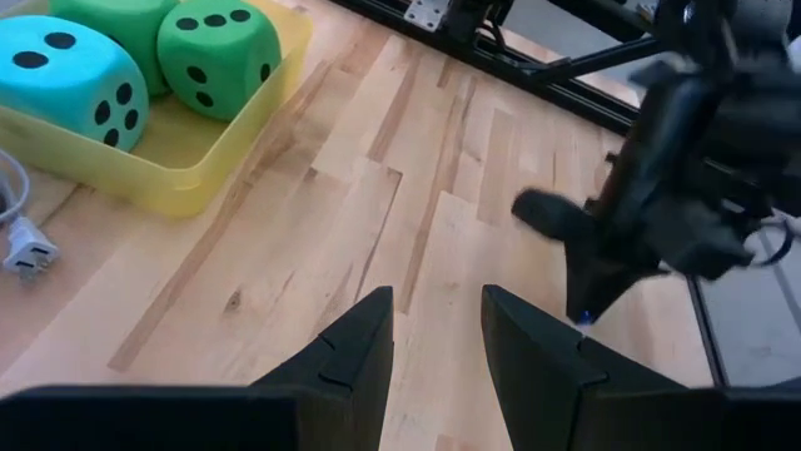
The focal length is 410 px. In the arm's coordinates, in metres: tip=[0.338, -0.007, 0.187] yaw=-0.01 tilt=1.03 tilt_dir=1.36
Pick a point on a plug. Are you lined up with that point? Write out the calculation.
Plug: pixel (34, 252)
Where the gripper would land, going straight down: (324, 437)
Offset right in the picture ≈ -0.197 m
Offset up in the picture ≈ 0.091 m
Picture right, in the arm's axes = (cos(yaw), sin(yaw)) = (cos(-0.01), sin(-0.01)) = (1.000, -0.010)
Picture up, in the arm's axes = (-sin(yaw), cos(yaw)) = (0.010, 1.000)
Move = offset right * picture right + offset up * picture up = -0.197 * (1.000, -0.010) + 0.091 * (0.010, 1.000) = (-0.196, 0.093) m
Goal = tip + move = (0.338, -0.007) + (-0.196, 0.093) = (0.142, 0.086) m
Distance to move = sqrt((-0.196)^2 + 0.093^2) = 0.217 m
Lined up (within 0.02 m)? 0.217 >= 0.02, so no
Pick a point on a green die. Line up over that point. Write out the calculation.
Green die: pixel (218, 36)
Where the gripper would land, going straight down: (324, 437)
Offset right in the picture ≈ -0.132 m
Offset up in the picture ≈ 0.269 m
Picture right, in the arm's axes = (cos(yaw), sin(yaw)) = (cos(-0.01), sin(-0.01)) = (1.000, -0.010)
Picture up, in the arm's axes = (-sin(yaw), cos(yaw)) = (0.010, 1.000)
Move = offset right * picture right + offset up * picture up = -0.132 * (1.000, -0.010) + 0.269 * (0.010, 1.000) = (-0.129, 0.270) m
Goal = tip + move = (0.338, -0.007) + (-0.129, 0.270) = (0.209, 0.263) m
Distance to move = sqrt((-0.129)^2 + 0.270^2) = 0.299 m
Already lined up (within 0.02 m)? 0.299 >= 0.02, so no
